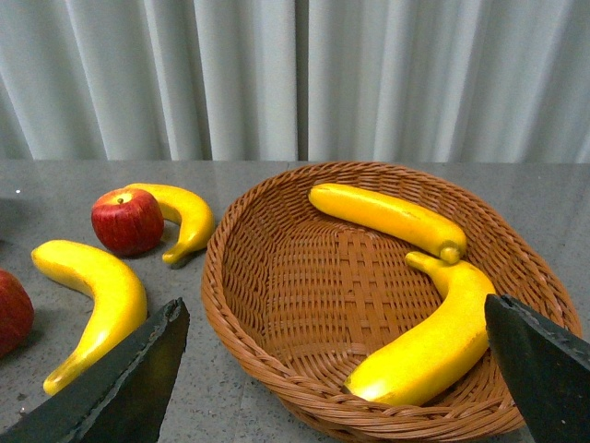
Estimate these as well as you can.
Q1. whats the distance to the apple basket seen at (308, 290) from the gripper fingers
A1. 23.5 cm

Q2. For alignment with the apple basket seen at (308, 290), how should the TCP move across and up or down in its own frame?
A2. right: 0.3 cm; down: 14.7 cm

